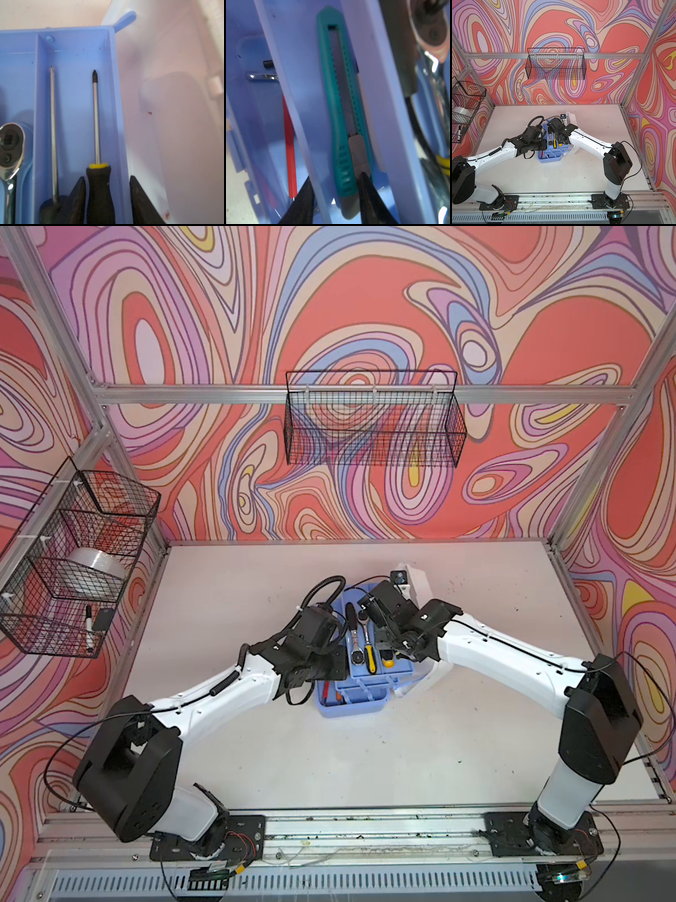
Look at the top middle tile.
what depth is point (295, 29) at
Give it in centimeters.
About 8.6 cm.
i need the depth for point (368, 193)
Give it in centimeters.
About 7.4 cm.
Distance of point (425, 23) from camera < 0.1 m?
Yes.
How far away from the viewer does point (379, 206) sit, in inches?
About 2.6 in.
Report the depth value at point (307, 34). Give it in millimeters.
About 88 mm.
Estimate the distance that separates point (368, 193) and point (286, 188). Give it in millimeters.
About 132 mm.
